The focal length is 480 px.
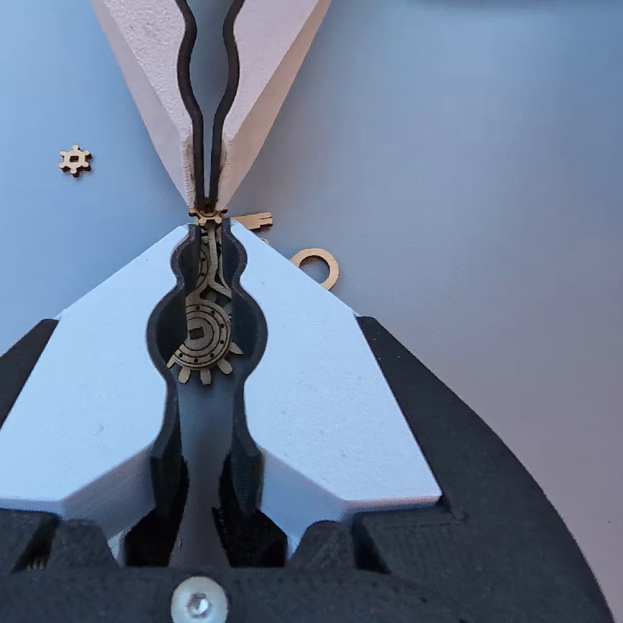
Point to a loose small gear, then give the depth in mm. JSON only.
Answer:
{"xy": [75, 160], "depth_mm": 160}

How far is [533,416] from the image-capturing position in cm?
16.8

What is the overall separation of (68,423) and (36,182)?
125mm

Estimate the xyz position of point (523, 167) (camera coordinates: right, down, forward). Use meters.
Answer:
(0.071, -0.053, 0.188)

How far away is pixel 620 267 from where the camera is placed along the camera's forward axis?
0.603ft

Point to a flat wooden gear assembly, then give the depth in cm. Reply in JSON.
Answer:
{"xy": [202, 339], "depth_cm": 15.2}

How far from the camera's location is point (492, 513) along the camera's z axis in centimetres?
7.1

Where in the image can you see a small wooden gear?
(207, 215)

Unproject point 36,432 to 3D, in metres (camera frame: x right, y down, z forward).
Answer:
(-0.042, 0.018, 0.068)

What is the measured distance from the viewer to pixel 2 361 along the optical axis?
7.7cm

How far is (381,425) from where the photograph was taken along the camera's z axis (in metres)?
0.080

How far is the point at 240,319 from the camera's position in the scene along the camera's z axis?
0.105 metres

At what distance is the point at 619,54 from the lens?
0.672ft

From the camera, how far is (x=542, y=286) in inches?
7.01
